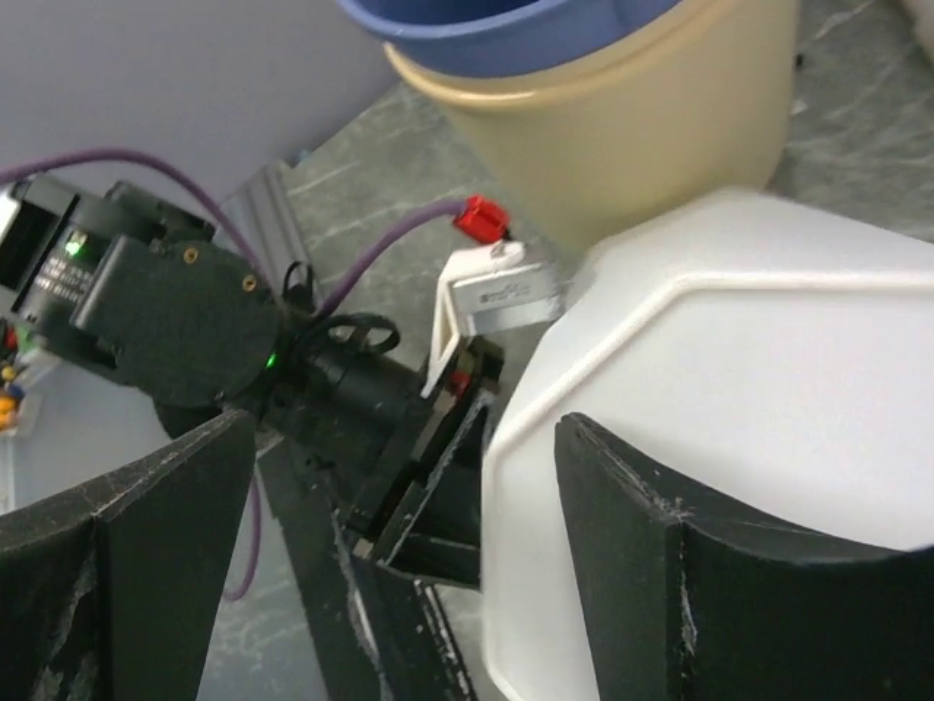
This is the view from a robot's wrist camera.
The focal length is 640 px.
Would the container @ column 612, row 135 mostly fit inside a crop of the image's left half?
No
For someone facing the lens head-on, which arm, left or right, could reach the container @ column 612, row 135 without crossing their body?
Left
